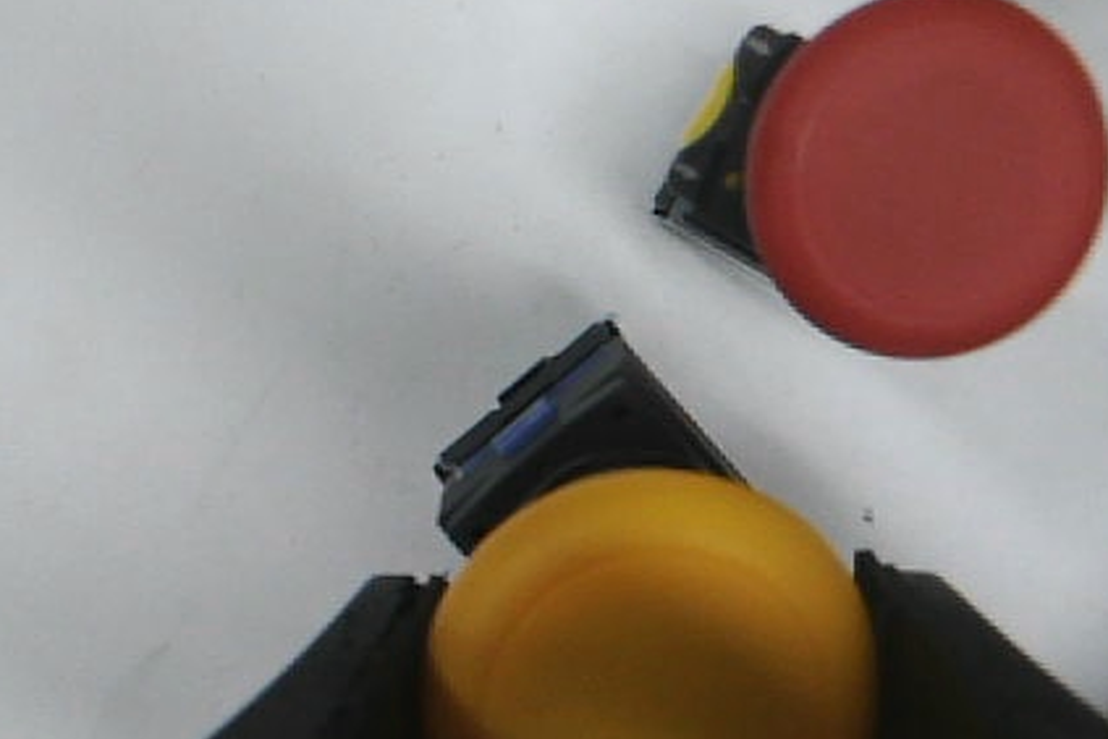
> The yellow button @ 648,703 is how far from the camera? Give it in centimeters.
about 10.9 cm
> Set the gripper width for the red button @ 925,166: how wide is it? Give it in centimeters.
about 3.8 cm
